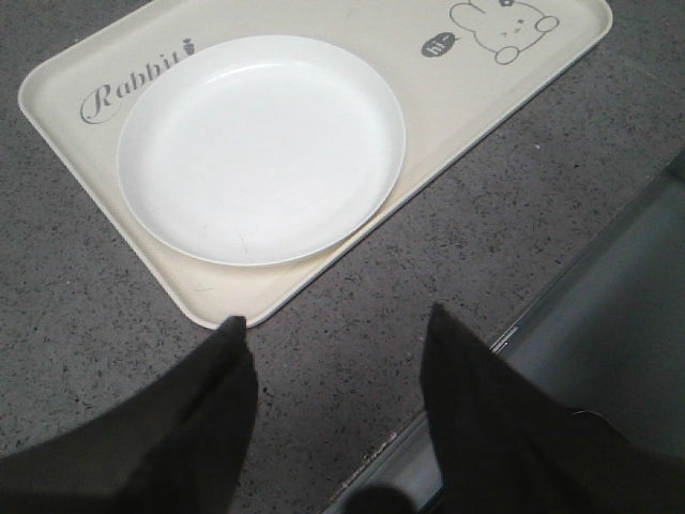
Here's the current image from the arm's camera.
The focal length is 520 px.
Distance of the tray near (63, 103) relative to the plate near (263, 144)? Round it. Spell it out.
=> fifteen centimetres
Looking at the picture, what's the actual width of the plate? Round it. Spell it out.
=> eighteen centimetres
